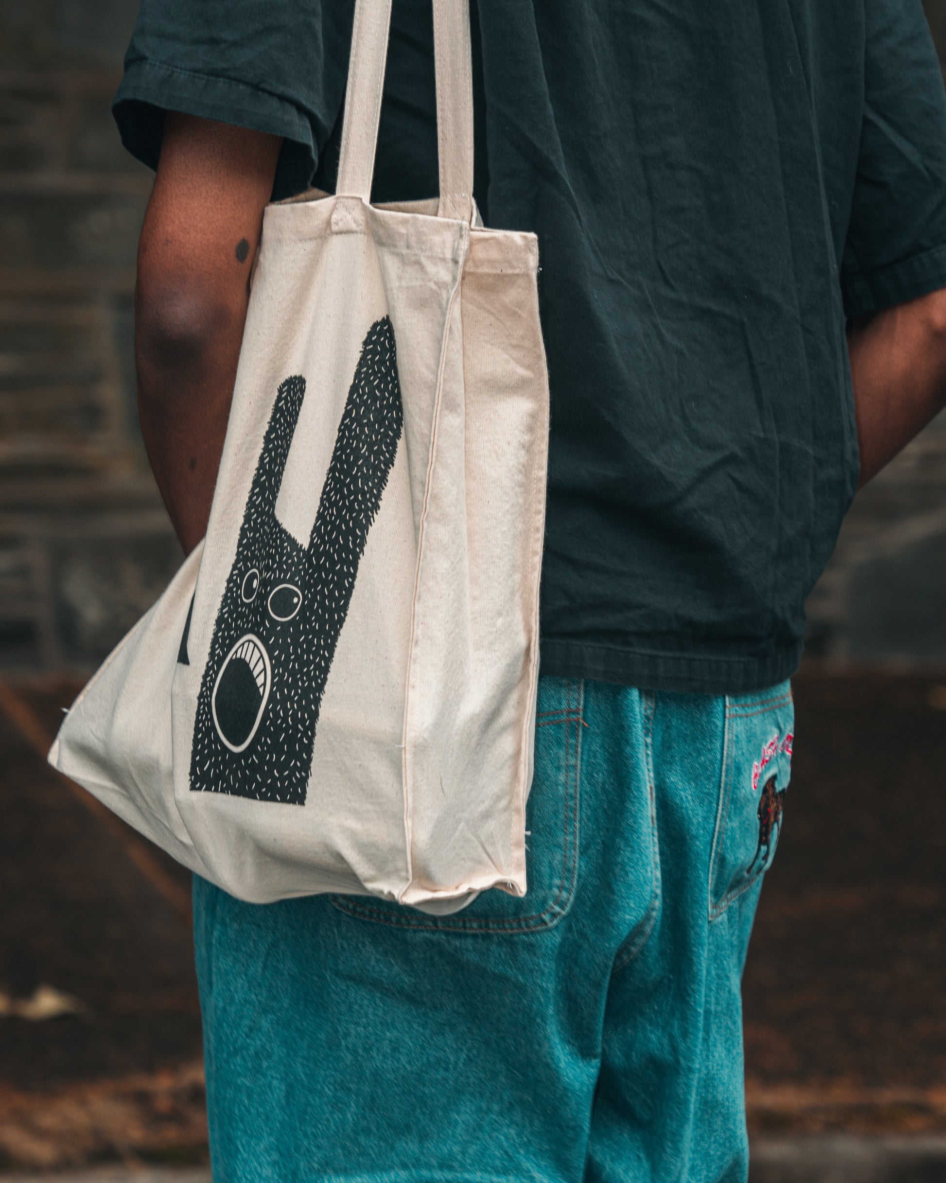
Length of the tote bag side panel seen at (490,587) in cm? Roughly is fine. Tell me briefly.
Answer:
About 38 cm.
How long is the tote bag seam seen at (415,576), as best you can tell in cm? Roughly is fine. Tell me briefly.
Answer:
My estimate is 38 cm.
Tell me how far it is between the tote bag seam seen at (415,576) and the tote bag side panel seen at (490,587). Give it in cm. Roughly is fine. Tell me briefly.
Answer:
Roughly 5 cm.
